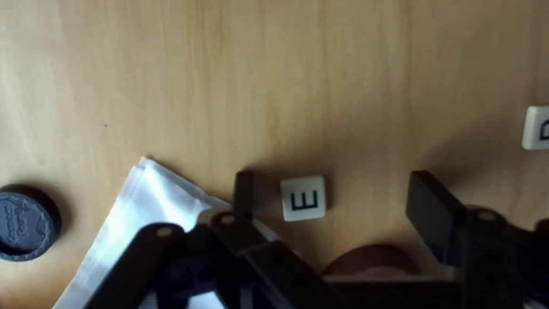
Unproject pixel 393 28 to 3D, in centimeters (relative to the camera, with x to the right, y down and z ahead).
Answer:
(4.6, -4.9, 15.1)

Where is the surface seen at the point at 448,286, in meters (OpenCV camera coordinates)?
(0.042, 0.032, 0.096)

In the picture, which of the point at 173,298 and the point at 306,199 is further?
the point at 306,199

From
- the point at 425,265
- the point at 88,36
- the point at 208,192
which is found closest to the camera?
the point at 88,36

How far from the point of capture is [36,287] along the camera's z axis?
0.563ft

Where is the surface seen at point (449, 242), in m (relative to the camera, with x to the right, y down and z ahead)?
(0.059, 0.030, 0.134)

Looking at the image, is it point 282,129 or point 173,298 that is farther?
point 282,129

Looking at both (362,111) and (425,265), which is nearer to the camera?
(362,111)

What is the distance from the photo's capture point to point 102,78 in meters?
0.147

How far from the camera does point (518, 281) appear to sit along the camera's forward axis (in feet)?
0.293

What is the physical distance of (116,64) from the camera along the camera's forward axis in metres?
0.146

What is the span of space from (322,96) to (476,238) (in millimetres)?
77

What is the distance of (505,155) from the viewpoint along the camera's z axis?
0.173 metres

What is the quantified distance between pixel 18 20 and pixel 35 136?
0.044 meters

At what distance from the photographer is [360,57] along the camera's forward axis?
0.153m

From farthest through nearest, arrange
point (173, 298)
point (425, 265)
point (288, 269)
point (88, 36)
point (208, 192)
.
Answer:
point (425, 265)
point (208, 192)
point (88, 36)
point (173, 298)
point (288, 269)

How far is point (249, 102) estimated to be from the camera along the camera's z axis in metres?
0.155

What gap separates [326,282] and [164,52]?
0.103 metres

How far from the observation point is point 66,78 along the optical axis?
0.478ft

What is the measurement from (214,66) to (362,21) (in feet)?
0.195

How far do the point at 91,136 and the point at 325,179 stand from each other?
0.320ft

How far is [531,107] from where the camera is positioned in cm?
16.5

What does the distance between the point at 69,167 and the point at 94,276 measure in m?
0.048
